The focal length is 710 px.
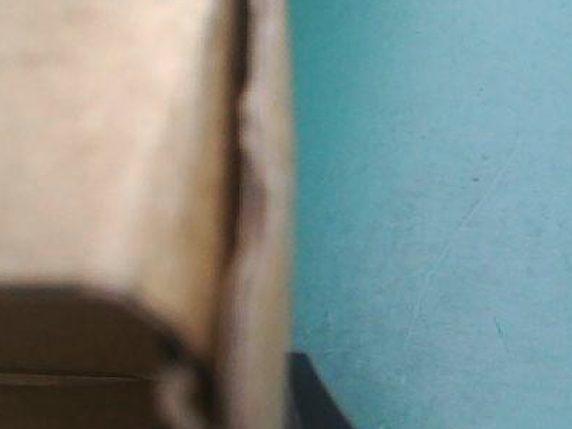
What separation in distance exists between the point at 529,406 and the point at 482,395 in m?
0.013

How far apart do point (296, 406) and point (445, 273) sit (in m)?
0.144

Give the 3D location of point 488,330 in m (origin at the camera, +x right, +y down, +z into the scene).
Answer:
(0.062, 0.036, 0.224)

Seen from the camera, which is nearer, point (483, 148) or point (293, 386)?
point (293, 386)

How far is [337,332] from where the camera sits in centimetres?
23.0

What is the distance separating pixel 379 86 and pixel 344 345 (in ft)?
0.341

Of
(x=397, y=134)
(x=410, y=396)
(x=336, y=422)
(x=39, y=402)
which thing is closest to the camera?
(x=336, y=422)

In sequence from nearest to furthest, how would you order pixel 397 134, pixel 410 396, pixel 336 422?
pixel 336 422, pixel 410 396, pixel 397 134

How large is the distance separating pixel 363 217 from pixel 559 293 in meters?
0.066

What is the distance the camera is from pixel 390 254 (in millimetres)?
241

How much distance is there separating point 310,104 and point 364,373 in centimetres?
10.9

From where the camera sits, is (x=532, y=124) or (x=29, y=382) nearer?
(x=29, y=382)

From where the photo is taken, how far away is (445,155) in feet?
0.840

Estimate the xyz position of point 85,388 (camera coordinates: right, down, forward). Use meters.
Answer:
(-0.052, 0.045, 0.179)

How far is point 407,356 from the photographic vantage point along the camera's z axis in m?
0.223

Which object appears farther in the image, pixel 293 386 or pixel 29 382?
pixel 29 382

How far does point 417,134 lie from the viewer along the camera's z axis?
0.262 m

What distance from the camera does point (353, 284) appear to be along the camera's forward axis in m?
0.237

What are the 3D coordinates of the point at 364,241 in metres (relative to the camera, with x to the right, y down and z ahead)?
(0.027, 0.009, 0.244)

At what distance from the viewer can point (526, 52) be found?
0.272 m

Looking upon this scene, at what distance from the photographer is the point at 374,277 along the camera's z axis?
0.238 metres

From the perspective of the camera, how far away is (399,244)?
0.242 meters

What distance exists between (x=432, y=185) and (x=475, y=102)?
3.8 centimetres
